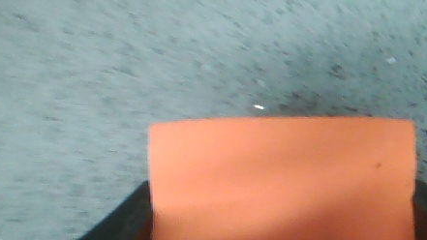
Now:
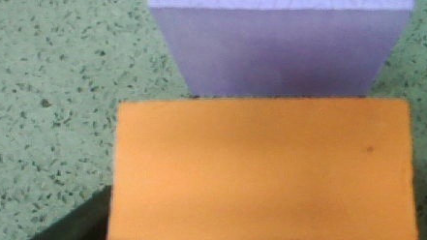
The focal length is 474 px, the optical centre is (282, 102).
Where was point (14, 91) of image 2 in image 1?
out of view
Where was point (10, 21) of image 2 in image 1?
out of view
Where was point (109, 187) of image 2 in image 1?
on the gripper
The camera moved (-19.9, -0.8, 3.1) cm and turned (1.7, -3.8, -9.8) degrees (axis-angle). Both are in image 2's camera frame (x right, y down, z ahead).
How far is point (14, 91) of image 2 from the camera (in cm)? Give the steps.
In image 1: out of view, so can't triangulate
Depth by eye ≈ 16.2 cm
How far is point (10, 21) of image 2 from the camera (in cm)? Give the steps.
In image 1: out of view, so can't triangulate
Depth by eye ≈ 17.0 cm
